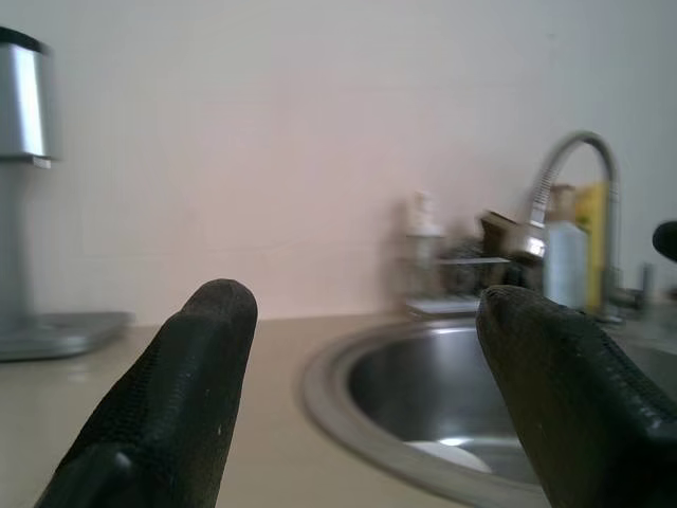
Where along the depth axis is point [605, 157], counting from the camera (cm)? 56.7 centimetres
Which one is closer to the lens, point [323, 358] or point [570, 283], in this image? Point [323, 358]
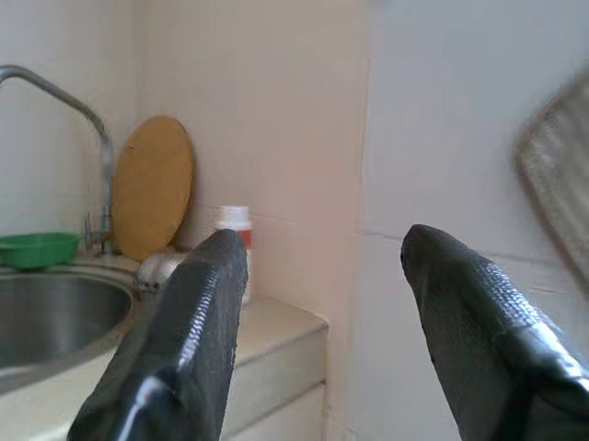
Where along the depth axis is point [345, 254], counting from the camera (cm)? 44.9 centimetres
Which one is closer to the lens, point [345, 191] or point [456, 111], in this image? Point [456, 111]
